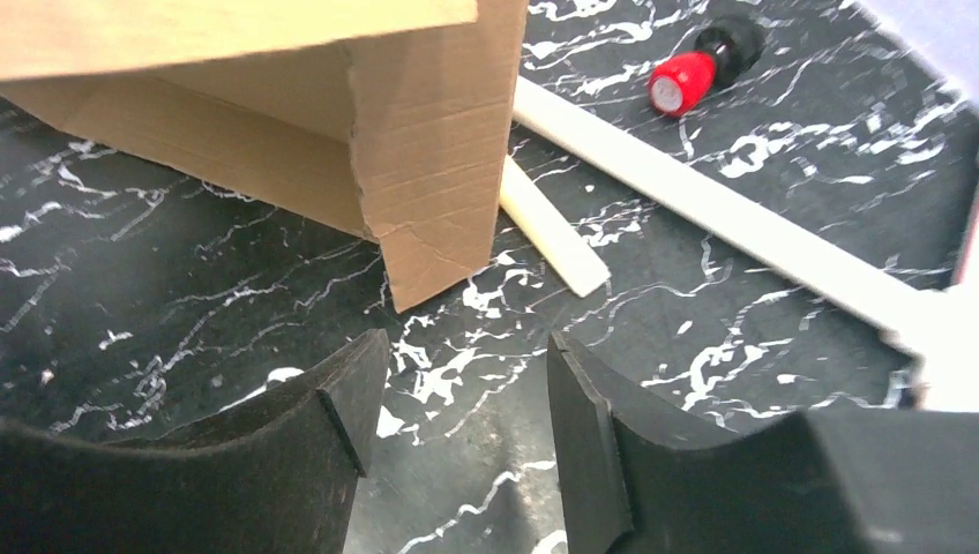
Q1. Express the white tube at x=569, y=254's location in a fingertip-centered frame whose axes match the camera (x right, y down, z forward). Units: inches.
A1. (2.1, -1.3, 5.3)

